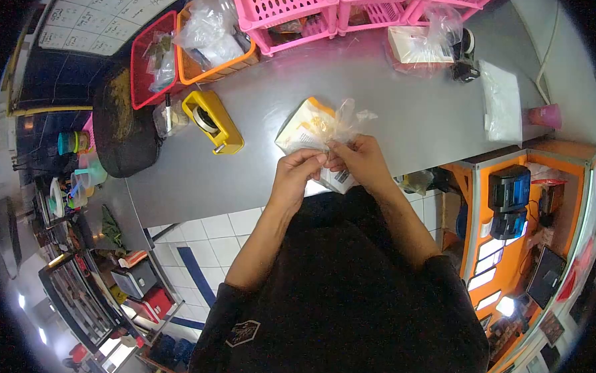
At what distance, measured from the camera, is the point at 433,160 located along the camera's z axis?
520 mm

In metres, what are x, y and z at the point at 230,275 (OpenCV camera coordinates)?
(-0.135, 0.179, 0.371)

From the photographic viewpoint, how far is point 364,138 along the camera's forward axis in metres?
0.319

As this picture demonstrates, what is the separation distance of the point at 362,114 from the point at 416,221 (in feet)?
0.670

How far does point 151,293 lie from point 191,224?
118.5cm

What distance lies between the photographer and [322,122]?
36.1 cm

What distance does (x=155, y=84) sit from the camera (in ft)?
1.571

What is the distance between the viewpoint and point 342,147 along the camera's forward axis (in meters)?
0.322

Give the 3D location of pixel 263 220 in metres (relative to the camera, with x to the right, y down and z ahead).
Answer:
(-0.061, 0.061, 0.357)

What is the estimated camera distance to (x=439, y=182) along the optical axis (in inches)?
37.16

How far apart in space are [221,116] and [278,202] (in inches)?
13.04

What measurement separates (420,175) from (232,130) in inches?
38.20

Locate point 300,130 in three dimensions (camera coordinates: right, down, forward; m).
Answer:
(0.004, -0.106, 0.381)

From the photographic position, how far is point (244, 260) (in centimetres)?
36.3

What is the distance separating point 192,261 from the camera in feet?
5.883

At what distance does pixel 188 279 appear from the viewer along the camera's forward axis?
6.114ft
